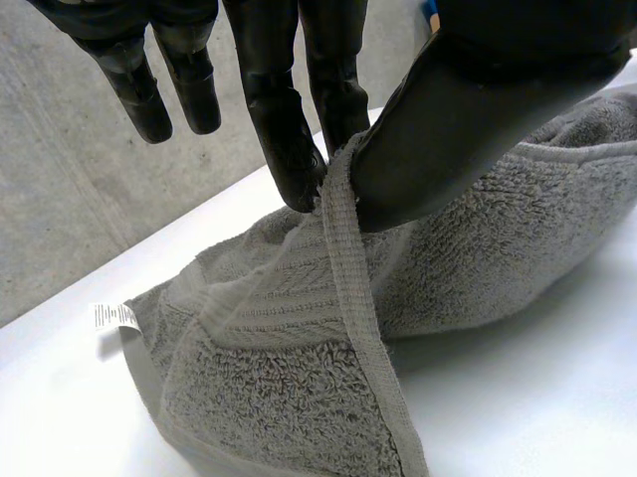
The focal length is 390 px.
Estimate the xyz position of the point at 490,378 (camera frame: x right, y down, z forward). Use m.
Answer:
(0.103, 0.082, 0.234)

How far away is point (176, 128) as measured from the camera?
712mm

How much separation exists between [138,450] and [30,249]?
441 millimetres

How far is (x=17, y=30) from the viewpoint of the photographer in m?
0.541

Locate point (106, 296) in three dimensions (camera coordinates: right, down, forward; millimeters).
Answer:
(-280, 72, 511)

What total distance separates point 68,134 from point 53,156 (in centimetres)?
4.1

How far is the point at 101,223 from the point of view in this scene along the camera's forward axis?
24.70 inches

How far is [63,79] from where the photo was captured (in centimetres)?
58.1

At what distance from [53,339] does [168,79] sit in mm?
473

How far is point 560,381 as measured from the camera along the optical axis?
220mm

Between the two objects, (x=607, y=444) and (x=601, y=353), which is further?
(x=601, y=353)

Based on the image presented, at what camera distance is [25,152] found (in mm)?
552

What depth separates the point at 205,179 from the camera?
2.488 ft

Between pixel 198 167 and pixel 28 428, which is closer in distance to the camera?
pixel 28 428

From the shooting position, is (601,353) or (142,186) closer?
(601,353)

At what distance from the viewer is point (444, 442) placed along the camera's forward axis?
0.687 ft

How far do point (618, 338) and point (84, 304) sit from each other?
56.6 cm
